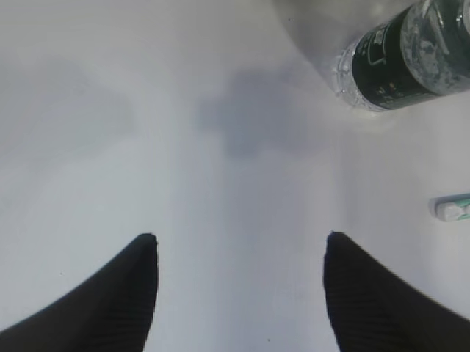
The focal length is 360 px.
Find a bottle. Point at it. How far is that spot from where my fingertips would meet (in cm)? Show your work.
Where the fingertips would meet: pixel (242, 259), depth ≈ 12.0 cm
Bottle: pixel (412, 60), depth ≈ 20.1 cm
Forward = object depth − fingertip depth = 20.1 − 12.0 = 8.1 cm
Right of the fingertips ≈ 9.6 cm
Down from the fingertips ≈ -8.9 cm
Total distance = √(forward² + right² + down²) = √(8.1² + 9.6² + (-8.9)²) = 15.4 cm
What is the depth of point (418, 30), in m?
0.193
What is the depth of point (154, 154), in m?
0.262
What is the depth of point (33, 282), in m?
0.248
